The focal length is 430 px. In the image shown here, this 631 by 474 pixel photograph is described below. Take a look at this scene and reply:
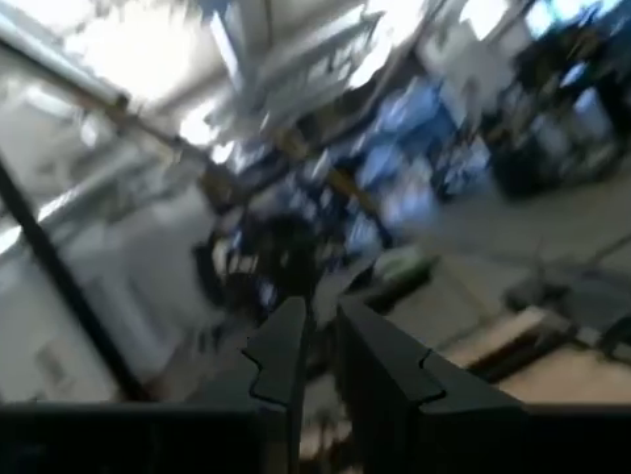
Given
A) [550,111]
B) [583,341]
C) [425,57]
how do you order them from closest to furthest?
[583,341] < [550,111] < [425,57]

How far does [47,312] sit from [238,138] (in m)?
2.86

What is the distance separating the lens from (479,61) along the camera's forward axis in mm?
4891

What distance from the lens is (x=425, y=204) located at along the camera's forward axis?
521.7cm

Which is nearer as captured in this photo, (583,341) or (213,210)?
(583,341)

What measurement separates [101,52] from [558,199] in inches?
171.41

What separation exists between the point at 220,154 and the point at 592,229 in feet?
12.01

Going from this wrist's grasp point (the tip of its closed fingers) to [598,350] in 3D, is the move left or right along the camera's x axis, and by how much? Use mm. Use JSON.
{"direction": "right", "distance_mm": 442}

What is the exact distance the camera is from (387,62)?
5.05 m

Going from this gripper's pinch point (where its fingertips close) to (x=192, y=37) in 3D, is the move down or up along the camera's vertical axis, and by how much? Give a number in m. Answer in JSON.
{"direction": "up", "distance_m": 1.730}

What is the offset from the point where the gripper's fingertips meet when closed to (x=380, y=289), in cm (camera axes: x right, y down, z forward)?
(18.4, 13.2, 114.6)

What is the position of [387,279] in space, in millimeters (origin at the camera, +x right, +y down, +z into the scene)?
(208, 126, 1270)

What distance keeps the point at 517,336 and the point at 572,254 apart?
2786 millimetres

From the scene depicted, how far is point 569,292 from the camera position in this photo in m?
1.34

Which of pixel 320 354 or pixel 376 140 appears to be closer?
pixel 320 354

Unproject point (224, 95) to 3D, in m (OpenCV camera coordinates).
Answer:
(-1.052, -1.616, 4.824)

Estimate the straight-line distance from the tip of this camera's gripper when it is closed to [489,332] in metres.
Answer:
0.98

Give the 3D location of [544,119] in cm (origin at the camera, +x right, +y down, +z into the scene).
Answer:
(245.4, -126.4, 473.9)

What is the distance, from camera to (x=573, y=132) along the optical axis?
15.394ft

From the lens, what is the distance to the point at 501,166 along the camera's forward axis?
4.97 meters

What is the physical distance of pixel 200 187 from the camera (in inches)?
190.93

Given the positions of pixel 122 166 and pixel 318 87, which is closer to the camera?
pixel 122 166

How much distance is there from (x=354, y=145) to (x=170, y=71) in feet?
7.42

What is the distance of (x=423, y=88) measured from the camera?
5056 mm

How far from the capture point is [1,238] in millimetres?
4329

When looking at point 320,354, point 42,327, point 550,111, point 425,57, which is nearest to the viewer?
point 320,354

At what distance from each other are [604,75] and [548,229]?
74.93 inches
